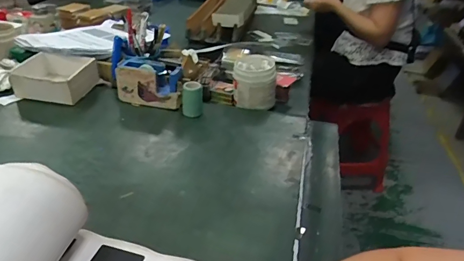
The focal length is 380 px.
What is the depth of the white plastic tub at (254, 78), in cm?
85.4
